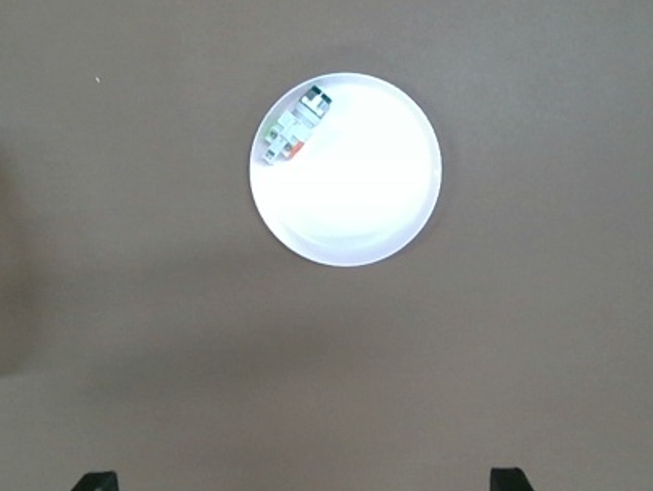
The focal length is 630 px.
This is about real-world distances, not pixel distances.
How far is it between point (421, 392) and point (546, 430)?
13.7 cm

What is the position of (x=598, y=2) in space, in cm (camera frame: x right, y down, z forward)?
(25.7, -23.0, 58.5)

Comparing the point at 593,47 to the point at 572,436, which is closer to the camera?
the point at 593,47

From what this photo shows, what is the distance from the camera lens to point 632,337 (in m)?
0.626

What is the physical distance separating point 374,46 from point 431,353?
310 mm

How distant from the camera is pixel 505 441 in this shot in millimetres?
650

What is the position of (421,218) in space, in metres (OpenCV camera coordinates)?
(0.093, -0.026, 0.611)

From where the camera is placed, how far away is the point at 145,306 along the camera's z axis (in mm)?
653

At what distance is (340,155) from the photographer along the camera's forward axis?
0.616 meters

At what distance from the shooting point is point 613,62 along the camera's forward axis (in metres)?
0.591

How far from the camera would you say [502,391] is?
2.108ft

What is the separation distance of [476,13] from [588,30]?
10.8 cm

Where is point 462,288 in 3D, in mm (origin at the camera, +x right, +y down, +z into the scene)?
(137, 44, 630)

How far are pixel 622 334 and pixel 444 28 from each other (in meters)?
0.353

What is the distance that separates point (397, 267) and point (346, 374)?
12.4cm

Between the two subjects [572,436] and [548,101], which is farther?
[572,436]

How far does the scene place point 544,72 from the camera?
59.7 cm

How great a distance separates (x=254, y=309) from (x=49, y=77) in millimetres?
306

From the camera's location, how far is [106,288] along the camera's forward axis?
65.3 cm

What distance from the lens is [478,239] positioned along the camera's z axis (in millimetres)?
623

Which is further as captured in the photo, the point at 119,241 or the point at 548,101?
the point at 119,241
